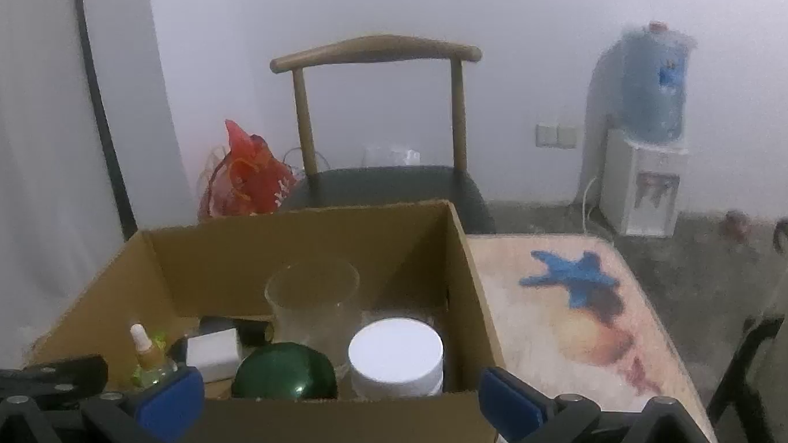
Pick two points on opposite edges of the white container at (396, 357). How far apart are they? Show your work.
Real size: about 4.9 cm
Edge pixels: (349, 361), (443, 354)
Size in the image = sqrt((443 - 349)^2 + (361 - 354)^2) = 94 px
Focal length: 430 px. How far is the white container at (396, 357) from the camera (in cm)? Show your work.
Distance = focal length * real size / size in the image = 430 * 4.9 / 94 = 22.4 cm
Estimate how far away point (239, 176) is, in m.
1.24
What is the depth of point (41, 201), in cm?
102.6
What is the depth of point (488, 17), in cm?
127.1
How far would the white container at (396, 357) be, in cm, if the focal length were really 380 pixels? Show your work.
Distance = focal length * real size / size in the image = 380 * 4.9 / 94 = 19.8 cm
